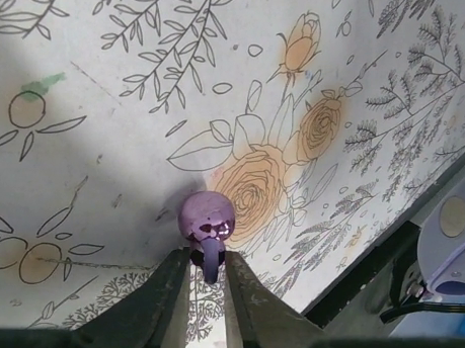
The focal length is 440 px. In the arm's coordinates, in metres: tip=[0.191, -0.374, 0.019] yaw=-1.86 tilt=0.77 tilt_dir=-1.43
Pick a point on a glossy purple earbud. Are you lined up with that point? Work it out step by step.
Glossy purple earbud: at (207, 214)
Where the gripper would land, going straight down: (204, 259)
Error right in the image: about -0.001 m
Error up in the image: about 0.021 m
Image right, in the arm's axes = (cos(yaw), sin(yaw)) = (cos(-1.86), sin(-1.86)) = (-0.285, -0.958)
Image up, in the arm's axes = (-sin(yaw), cos(yaw)) = (0.958, -0.285)
Move = error right * image right + error up * image up = -0.001 * (-0.285, -0.958) + 0.021 * (0.958, -0.285) = (0.020, -0.005) m
Target = tip + move = (0.191, -0.374) + (0.020, -0.005) = (0.211, -0.379) m
Length of the move = sqrt(0.020^2 + (-0.005)^2) = 0.021 m
Lined up (within 0.02 m)? 0.021 >= 0.02, so no
